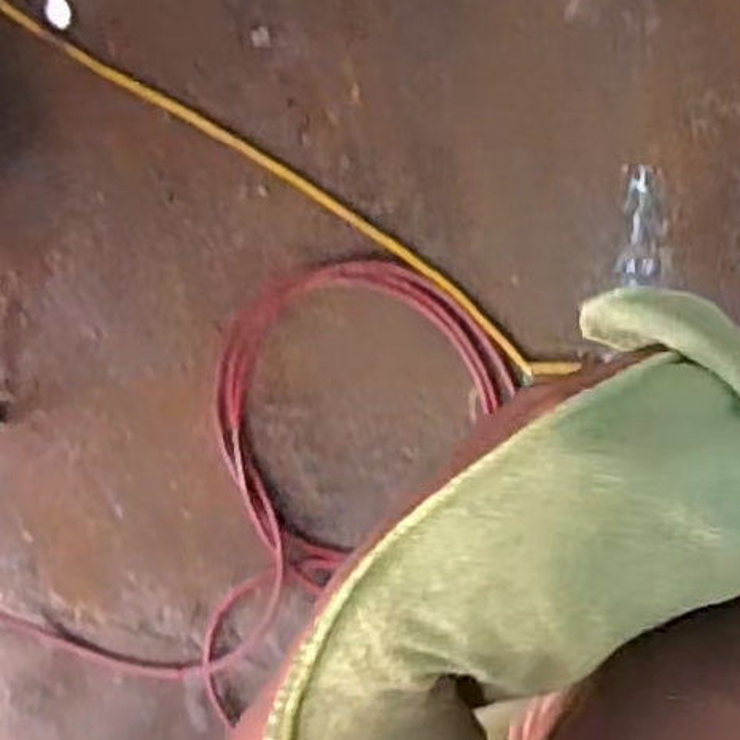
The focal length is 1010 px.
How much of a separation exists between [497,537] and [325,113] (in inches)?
56.79

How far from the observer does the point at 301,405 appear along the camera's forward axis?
64.41 inches

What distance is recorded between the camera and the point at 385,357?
5.147ft

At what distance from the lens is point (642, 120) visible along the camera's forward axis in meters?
1.490

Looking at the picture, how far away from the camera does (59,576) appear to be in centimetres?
177.5

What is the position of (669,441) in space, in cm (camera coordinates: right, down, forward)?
(9.1, 2.2, 29.5)

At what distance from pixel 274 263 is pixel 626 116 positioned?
0.610 meters

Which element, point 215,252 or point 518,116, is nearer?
point 518,116

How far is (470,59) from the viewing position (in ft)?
5.179

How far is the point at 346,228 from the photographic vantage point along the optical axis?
5.417ft

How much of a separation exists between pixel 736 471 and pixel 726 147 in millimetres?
1290

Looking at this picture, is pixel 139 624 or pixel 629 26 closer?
pixel 629 26

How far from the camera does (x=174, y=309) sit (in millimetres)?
1713

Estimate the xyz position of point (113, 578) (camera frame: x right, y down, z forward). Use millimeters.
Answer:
(-414, 349, 1765)

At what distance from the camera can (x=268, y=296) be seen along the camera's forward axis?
1.691 m

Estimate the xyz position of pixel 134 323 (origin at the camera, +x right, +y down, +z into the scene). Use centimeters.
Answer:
(-36.7, -7.3, 171.7)

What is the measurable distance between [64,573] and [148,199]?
634 millimetres

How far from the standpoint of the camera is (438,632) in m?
0.329

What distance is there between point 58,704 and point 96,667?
0.133 meters

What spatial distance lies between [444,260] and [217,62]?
0.509 meters
